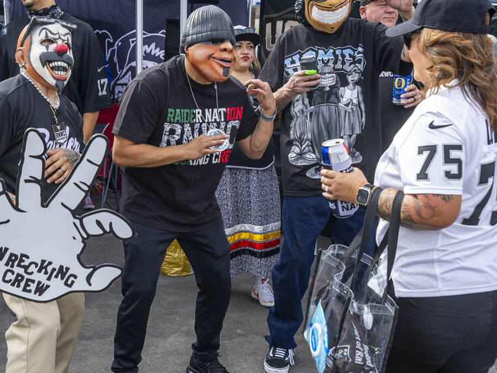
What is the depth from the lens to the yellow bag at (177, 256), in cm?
472.7
